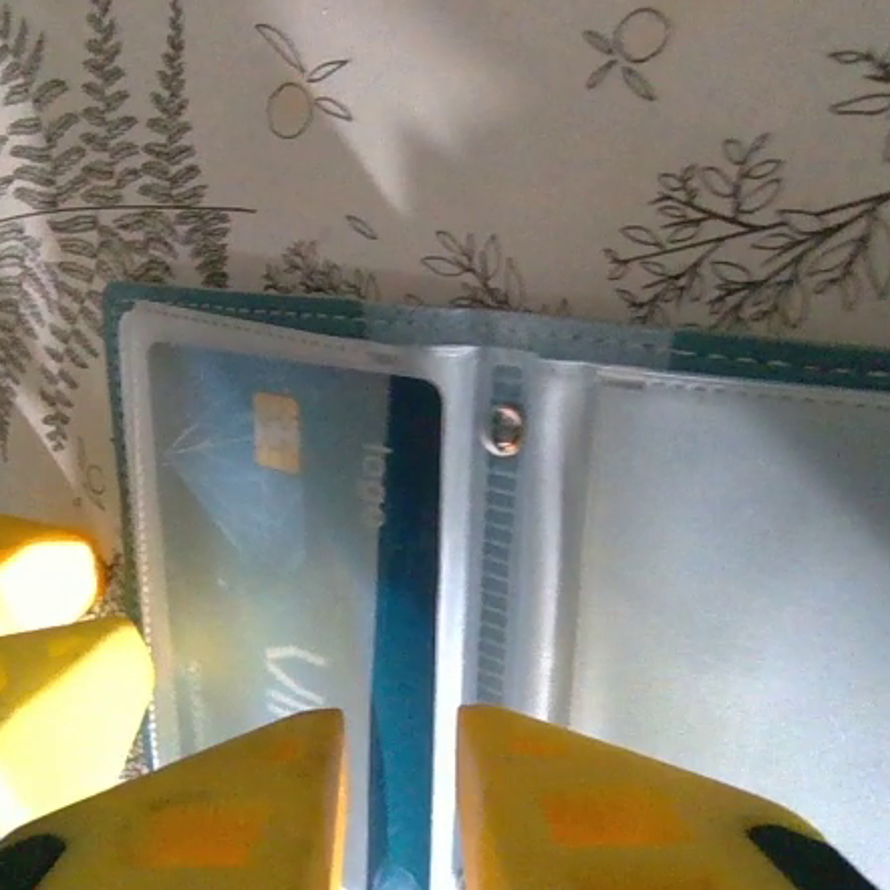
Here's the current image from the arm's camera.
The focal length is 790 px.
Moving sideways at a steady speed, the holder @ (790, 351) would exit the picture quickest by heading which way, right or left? Right
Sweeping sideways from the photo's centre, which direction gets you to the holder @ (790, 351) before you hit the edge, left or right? Right
